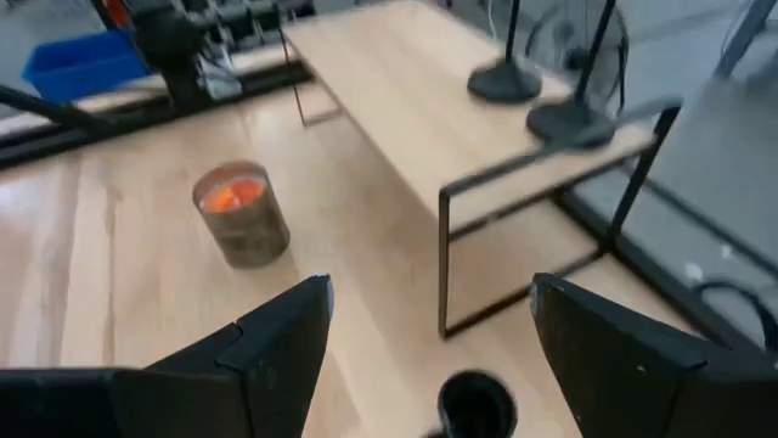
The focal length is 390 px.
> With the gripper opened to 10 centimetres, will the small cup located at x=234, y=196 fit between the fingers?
Yes
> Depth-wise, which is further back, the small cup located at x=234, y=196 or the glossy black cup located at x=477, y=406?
The small cup
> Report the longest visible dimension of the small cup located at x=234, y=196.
11.4 centimetres
